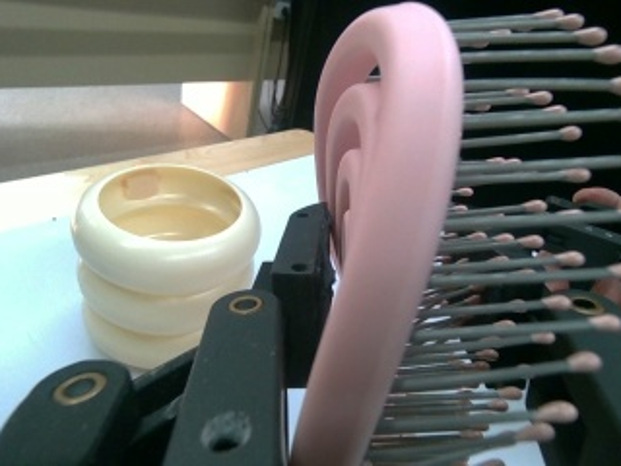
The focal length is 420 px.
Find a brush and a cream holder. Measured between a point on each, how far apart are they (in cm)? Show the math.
Brush: pixel (389, 356), depth ≈ 5.2 cm
Cream holder: pixel (165, 222), depth ≈ 28.5 cm
Gap in the image plane ≈ 12.9 cm
Depth gap = 28.5 - 5.2 = 23.3 cm
Distance = sqrt(gap in the image plane^2 + depth gap^2) = sqrt(12.9^2 + 23.3^2) = 26.6 cm
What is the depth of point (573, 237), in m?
0.23
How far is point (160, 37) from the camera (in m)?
1.45
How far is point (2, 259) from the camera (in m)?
0.30
